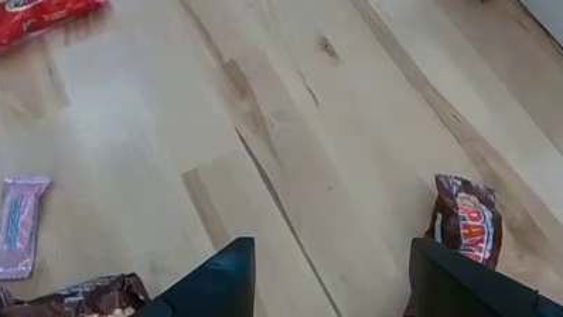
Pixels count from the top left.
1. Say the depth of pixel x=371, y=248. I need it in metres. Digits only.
0.258
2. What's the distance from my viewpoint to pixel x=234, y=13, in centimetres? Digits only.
33.8
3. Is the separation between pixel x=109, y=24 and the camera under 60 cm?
yep
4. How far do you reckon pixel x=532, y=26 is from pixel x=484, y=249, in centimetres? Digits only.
19.0
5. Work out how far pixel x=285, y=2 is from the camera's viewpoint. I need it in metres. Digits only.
0.342
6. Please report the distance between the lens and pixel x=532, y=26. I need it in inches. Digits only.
12.9
